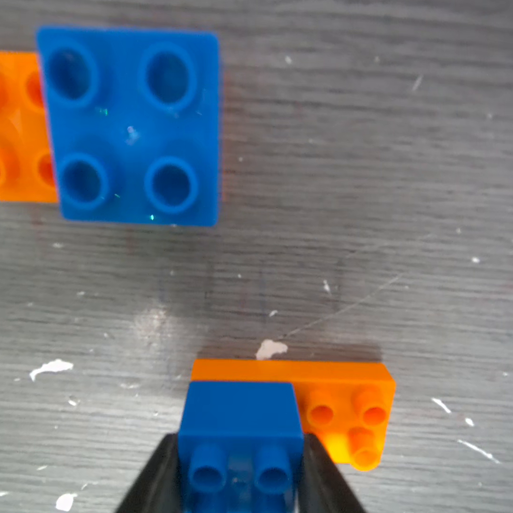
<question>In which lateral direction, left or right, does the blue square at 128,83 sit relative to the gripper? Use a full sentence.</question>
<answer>To line up with the blue square at 128,83, the gripper must shift left.</answer>
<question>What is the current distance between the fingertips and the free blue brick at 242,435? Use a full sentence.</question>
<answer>The straight-line distance between the gripper tips and the free blue brick at 242,435 is 1.6 centimeters.</answer>
